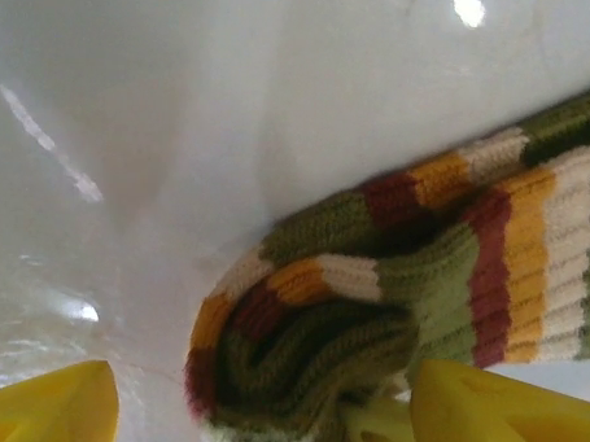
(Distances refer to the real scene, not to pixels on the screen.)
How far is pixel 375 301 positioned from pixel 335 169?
26 mm

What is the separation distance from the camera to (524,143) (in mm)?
89

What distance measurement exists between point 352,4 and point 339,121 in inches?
0.70

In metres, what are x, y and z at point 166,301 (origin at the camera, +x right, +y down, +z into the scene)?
(-0.024, 0.015, 0.093)

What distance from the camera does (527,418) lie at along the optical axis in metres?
0.075

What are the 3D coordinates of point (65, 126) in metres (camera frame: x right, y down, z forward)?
(-0.028, -0.012, 0.060)

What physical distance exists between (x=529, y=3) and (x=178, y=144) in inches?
2.04

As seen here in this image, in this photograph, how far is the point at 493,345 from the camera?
0.121 m

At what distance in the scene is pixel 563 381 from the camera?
228 mm

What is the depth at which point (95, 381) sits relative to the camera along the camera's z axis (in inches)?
3.18

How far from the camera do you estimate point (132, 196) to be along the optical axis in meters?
0.072

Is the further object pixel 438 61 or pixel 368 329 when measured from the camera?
pixel 368 329

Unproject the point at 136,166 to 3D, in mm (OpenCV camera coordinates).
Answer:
(-22, -7, 68)

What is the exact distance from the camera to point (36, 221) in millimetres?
69

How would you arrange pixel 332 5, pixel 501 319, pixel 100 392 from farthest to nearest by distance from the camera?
pixel 501 319 → pixel 100 392 → pixel 332 5

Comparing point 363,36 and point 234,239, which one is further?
point 234,239

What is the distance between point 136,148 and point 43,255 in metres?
0.024

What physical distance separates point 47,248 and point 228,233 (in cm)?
2.8

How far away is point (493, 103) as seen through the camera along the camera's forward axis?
8.3 centimetres

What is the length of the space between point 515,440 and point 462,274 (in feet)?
0.121

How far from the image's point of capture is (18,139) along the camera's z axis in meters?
0.059

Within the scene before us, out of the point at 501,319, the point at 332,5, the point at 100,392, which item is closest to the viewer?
the point at 332,5
